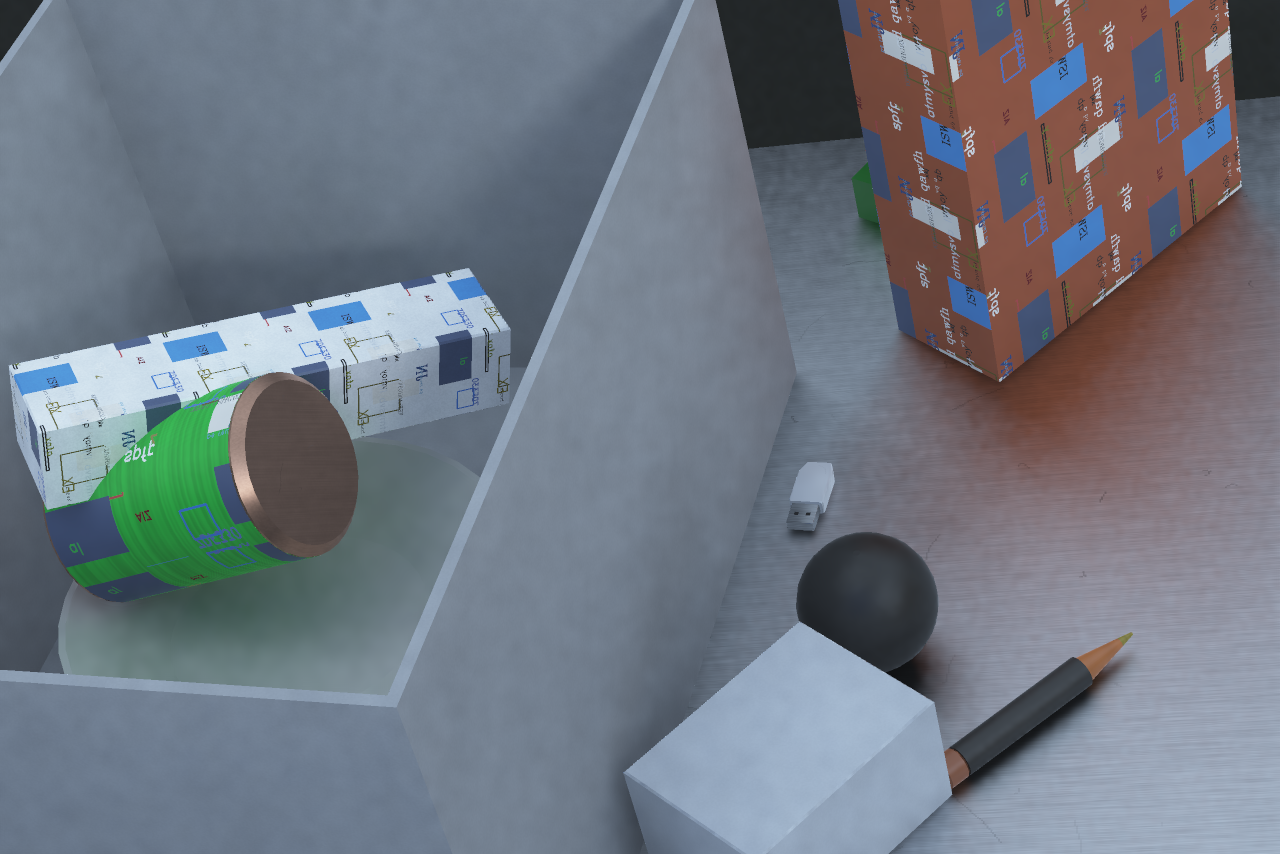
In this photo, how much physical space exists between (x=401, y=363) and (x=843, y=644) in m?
0.21

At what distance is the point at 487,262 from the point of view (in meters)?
1.28

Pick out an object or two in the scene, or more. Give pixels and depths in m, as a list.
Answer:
- box [323, 343]: 1.138 m
- ball [870, 598]: 1.098 m

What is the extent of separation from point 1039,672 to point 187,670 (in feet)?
1.12

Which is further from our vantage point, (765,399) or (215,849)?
(765,399)

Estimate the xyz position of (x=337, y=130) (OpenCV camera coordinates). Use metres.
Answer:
(-0.134, -0.131, 1.248)

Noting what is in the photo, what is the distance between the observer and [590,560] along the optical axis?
3.372 feet

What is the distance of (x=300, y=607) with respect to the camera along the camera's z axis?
1158 millimetres

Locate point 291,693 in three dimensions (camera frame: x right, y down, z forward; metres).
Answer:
(-0.109, 0.083, 0.879)

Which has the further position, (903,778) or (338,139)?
(338,139)

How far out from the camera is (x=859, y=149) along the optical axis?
4.589ft

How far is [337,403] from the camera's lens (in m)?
1.14

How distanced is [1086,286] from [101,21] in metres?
0.45

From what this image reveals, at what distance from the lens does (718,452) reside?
117.3 centimetres

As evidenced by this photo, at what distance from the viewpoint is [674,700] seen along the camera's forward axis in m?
1.13

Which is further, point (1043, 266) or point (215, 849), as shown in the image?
point (1043, 266)

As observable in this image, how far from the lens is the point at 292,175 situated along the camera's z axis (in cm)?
127.4

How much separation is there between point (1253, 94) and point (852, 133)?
254 mm
